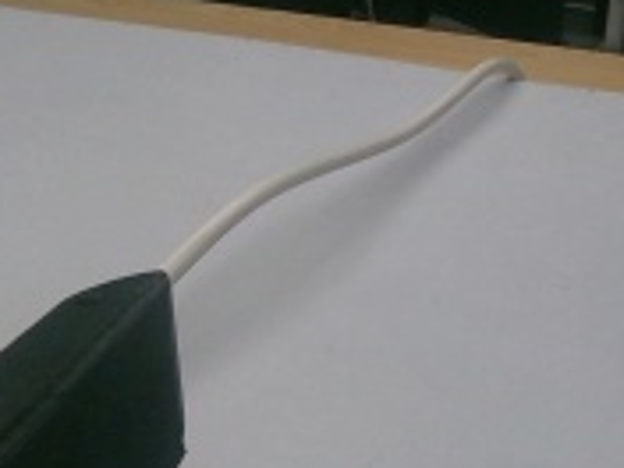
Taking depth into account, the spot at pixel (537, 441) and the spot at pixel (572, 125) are 19.1 cm apart.
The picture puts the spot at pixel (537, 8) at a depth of 195.9 cm.
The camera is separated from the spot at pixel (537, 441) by 20.3 cm.
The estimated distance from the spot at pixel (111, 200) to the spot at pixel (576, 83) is 26.1 cm.
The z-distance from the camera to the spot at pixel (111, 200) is 32.7 cm.
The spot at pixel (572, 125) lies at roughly 34.9 cm from the camera.
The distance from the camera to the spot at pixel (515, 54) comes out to 46.2 cm.
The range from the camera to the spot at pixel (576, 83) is 42.5 cm.
